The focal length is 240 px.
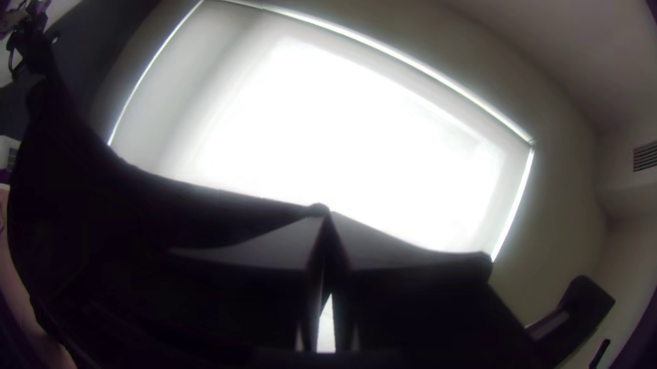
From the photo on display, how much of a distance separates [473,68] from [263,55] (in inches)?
33.52

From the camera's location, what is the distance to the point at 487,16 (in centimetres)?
67.8

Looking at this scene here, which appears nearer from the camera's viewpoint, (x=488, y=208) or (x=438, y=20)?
(x=488, y=208)

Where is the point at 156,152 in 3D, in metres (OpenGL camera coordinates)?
(-0.770, 0.018, -0.842)

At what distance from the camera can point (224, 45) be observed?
909 millimetres

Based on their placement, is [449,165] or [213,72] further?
[213,72]

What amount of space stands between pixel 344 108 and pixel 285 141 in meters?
0.23

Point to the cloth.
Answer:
[102, 225]

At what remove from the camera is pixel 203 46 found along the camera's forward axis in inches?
36.40

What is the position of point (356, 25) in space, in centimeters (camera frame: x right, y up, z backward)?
(10.9, 52.8, -83.8)

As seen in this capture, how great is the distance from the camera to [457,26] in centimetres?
79.6

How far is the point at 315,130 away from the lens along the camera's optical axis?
79.2 centimetres

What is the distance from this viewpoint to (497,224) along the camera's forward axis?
67.2cm

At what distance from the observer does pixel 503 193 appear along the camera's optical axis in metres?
0.69

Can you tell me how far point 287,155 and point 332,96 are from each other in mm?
258

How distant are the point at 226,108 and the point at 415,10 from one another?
2.935 ft

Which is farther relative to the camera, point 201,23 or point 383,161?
point 201,23

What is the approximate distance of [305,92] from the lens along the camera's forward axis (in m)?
0.82
